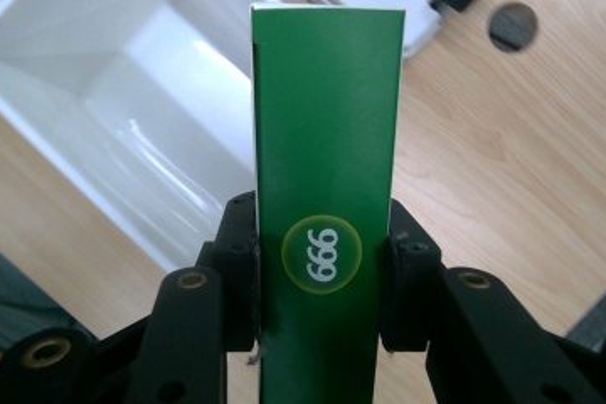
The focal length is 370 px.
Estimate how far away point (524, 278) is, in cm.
36.9
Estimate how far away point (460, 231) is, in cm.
36.8
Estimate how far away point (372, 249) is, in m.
0.085
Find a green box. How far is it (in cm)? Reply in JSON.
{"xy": [327, 47], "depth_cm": 7.4}
